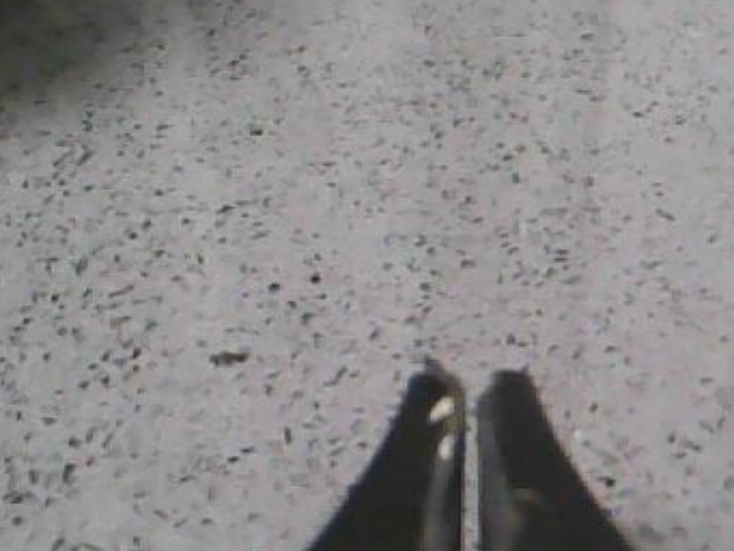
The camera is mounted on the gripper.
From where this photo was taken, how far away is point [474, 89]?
About 23.5 centimeters from the camera.

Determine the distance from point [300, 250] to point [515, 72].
7.6 centimeters or so.

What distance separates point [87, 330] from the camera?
About 18.6 centimeters from the camera.

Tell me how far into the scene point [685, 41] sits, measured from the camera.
24.6 centimeters.

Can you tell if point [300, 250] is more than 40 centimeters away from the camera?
No.

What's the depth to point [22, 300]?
The depth is 19.2 centimeters.

